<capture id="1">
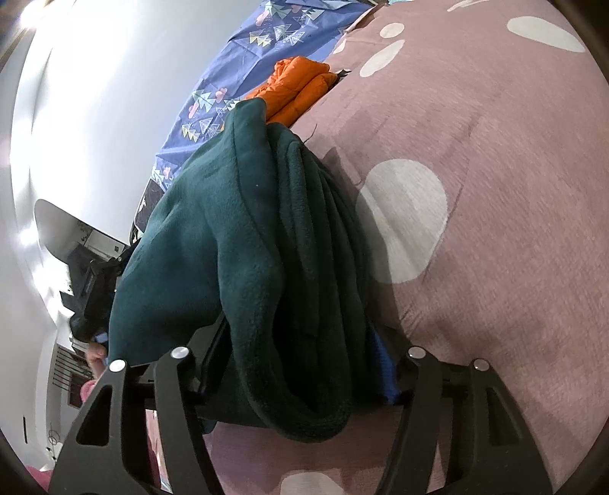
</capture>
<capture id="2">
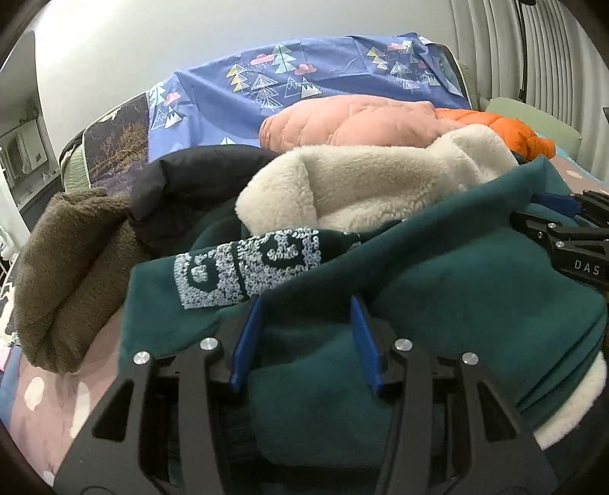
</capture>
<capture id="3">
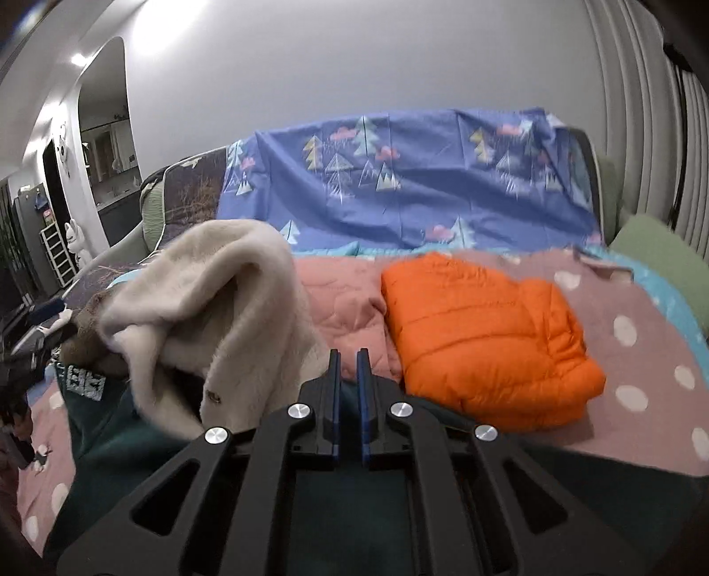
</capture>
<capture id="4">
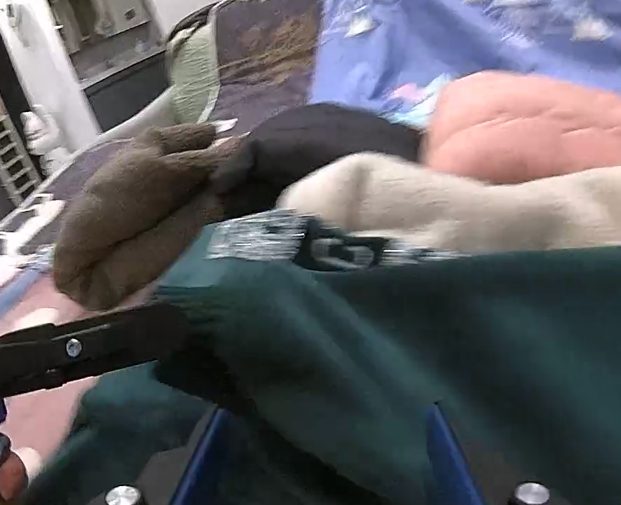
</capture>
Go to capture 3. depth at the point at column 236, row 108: 102cm
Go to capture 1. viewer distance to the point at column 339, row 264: 11cm
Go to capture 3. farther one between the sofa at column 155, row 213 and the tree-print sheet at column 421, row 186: The sofa
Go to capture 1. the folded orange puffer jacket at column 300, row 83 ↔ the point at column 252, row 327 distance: 36cm
